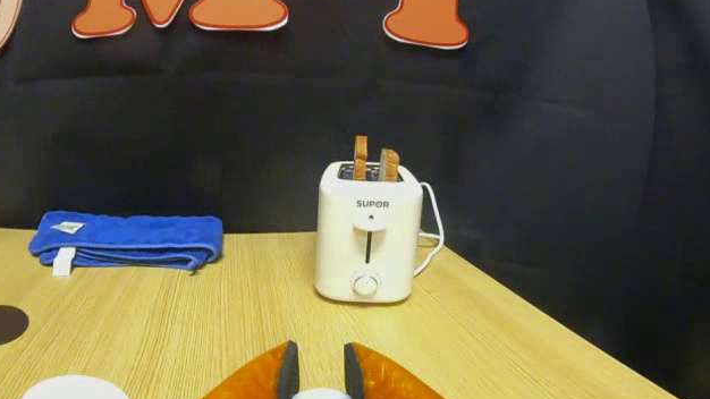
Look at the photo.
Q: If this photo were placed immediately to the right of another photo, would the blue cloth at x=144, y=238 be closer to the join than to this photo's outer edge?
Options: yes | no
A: yes
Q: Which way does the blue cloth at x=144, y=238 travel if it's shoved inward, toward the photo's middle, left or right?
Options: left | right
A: right
